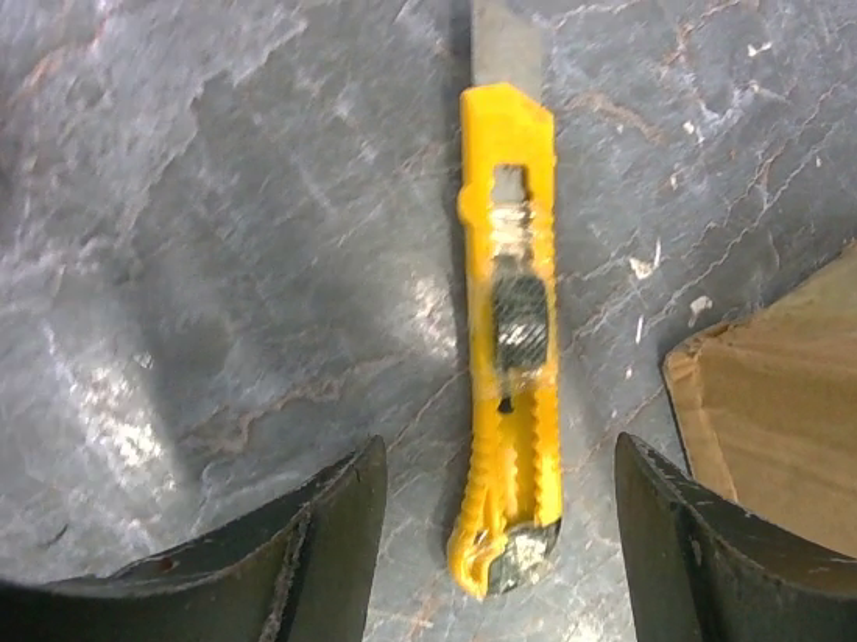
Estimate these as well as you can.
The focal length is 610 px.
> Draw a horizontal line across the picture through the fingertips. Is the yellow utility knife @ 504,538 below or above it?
below
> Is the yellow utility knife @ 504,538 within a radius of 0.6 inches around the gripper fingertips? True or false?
false
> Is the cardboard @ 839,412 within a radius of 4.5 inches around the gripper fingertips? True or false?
true
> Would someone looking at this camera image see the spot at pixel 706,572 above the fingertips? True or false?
false
